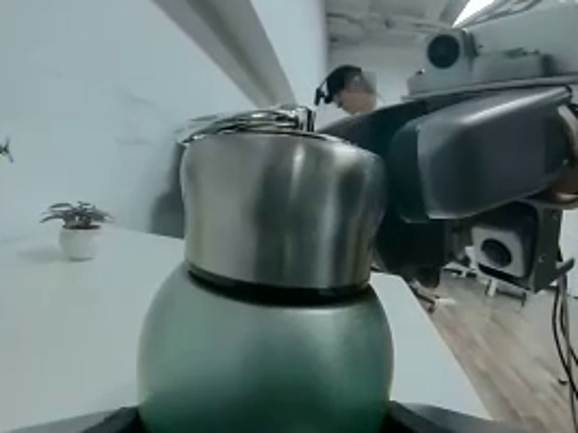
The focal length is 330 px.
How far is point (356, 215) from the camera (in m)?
0.063
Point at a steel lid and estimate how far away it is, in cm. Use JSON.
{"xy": [280, 217], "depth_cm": 6.0}
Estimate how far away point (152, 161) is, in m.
0.867
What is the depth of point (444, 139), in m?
0.067
